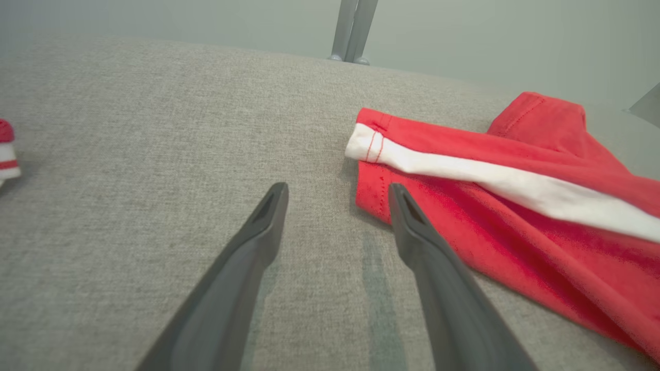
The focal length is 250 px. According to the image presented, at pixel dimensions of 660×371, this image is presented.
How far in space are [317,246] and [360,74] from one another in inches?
7.90

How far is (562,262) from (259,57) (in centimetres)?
26.9

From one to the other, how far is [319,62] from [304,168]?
0.168 m

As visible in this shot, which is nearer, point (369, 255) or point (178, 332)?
point (178, 332)

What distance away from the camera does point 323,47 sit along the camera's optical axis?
0.537m

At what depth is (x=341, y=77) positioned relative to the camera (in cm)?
24.2

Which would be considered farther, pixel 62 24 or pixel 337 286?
pixel 62 24

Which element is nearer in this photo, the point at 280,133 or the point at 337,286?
the point at 337,286

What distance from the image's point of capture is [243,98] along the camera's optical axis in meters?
0.184

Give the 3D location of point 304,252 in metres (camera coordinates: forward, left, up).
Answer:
(0.117, 0.012, -0.035)

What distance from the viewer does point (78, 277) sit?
0.304ft

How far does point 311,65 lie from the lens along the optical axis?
25.0 centimetres

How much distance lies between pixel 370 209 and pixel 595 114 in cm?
42.7

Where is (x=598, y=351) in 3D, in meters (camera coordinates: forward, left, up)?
(0.113, -0.132, -0.085)

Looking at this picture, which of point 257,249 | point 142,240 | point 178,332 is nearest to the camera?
point 178,332

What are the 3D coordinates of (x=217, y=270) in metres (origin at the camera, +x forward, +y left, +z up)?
(0.067, 0.030, -0.025)

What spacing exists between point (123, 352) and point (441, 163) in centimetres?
15.2

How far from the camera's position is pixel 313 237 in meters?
0.123

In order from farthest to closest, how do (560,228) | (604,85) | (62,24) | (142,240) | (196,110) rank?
(604,85) > (62,24) > (196,110) > (560,228) > (142,240)

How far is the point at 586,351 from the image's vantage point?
0.367 feet

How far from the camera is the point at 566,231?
0.126m

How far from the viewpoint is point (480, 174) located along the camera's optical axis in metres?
0.125

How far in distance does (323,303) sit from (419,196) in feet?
0.230
